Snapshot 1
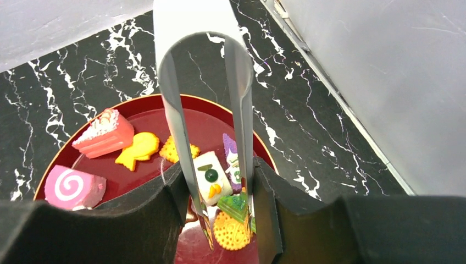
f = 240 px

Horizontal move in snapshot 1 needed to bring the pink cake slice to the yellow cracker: right.
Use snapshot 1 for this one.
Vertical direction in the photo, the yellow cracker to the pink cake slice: up.
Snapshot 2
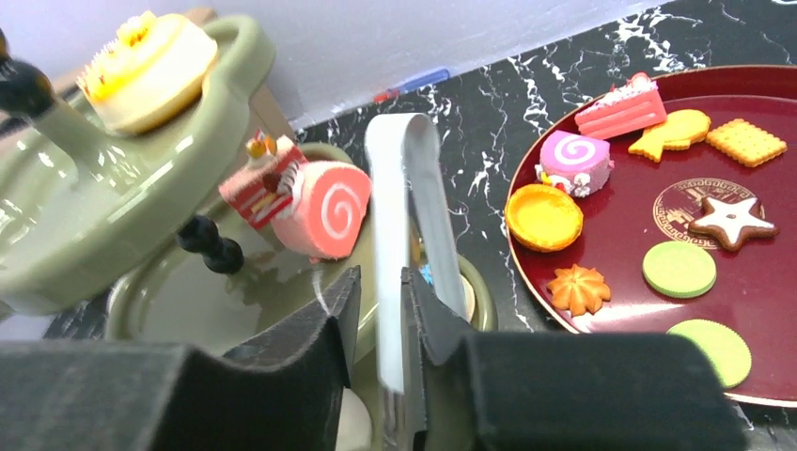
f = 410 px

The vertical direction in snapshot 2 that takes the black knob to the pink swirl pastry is up.
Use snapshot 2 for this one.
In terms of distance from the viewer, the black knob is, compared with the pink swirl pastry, closer.
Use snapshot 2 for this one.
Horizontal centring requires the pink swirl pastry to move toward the left.
